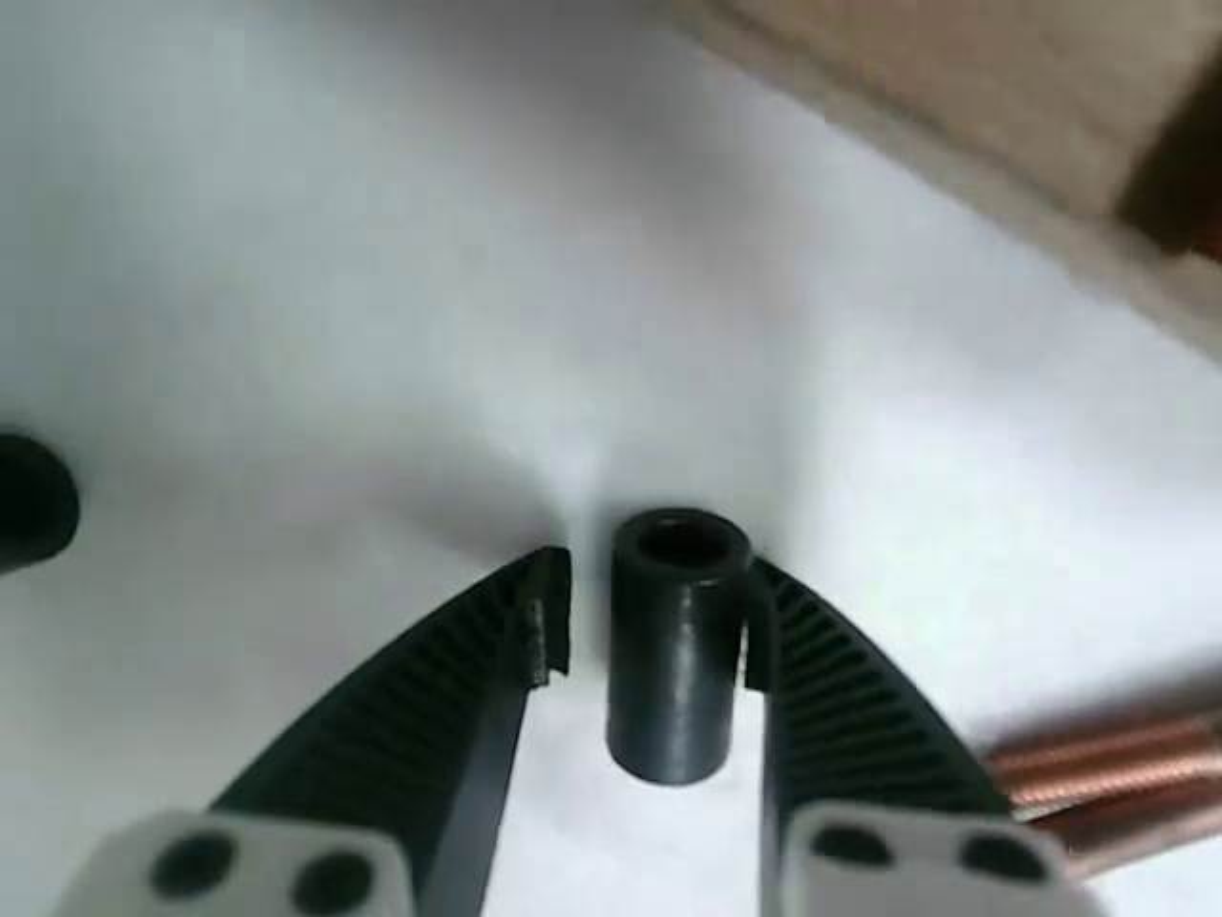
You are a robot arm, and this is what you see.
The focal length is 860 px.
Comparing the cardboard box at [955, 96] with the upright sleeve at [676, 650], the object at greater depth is the upright sleeve.
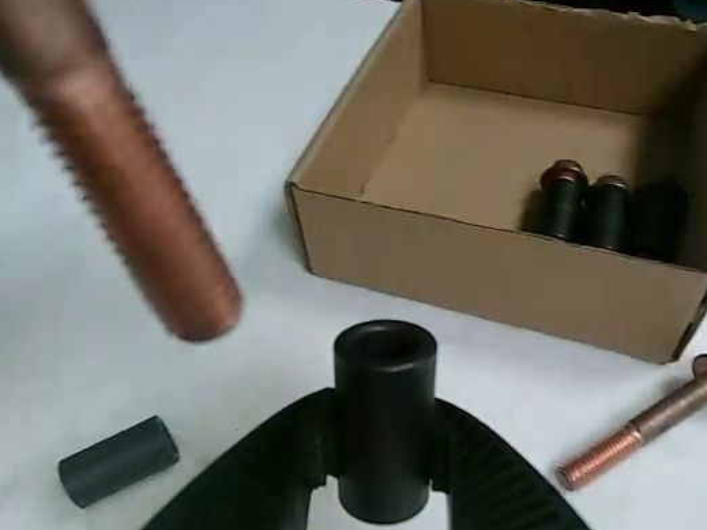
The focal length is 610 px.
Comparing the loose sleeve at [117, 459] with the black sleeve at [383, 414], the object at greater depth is the loose sleeve.
